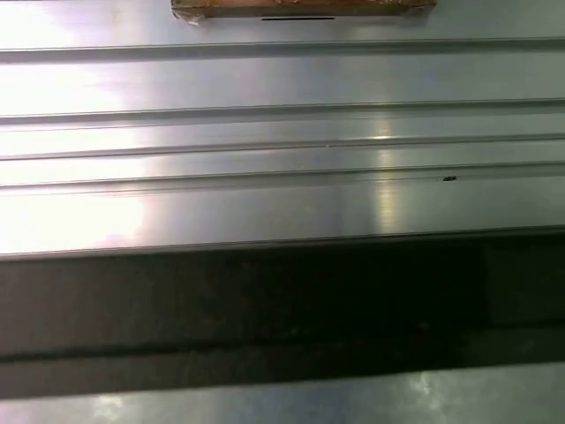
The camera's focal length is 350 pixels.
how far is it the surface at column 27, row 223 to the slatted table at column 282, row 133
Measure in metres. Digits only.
0.162

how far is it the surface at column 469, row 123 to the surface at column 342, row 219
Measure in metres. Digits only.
0.101

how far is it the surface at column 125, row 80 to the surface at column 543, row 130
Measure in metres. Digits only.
0.261

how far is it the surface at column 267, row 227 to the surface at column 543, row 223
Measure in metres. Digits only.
0.175

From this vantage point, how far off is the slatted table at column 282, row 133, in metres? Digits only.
0.213

